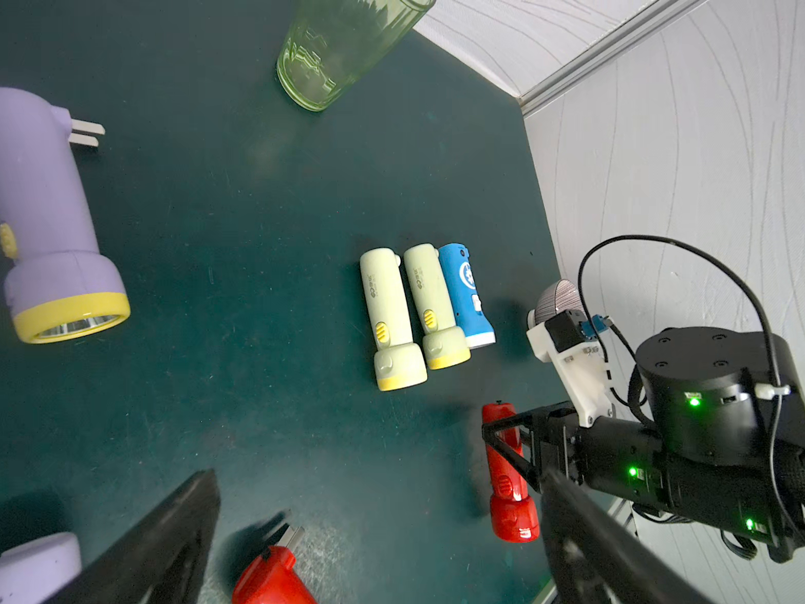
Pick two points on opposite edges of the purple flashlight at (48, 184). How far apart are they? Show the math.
Actual span: about 12.2 cm
Edge pixels: (31, 93), (78, 336)
Span in the image = sqrt((78 - 31)^2 + (336 - 93)^2) = 248 px
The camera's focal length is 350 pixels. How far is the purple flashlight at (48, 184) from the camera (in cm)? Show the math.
Distance from the camera = focal length * actual span / span in the image = 350 * 12.2 / 248 = 17.2 cm
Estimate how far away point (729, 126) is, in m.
0.515
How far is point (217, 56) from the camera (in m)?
0.290
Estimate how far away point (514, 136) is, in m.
0.647
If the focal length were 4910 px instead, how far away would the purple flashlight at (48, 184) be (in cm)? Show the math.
Distance from the camera = focal length * actual span / span in the image = 4910 * 12.2 / 248 = 241.5 cm
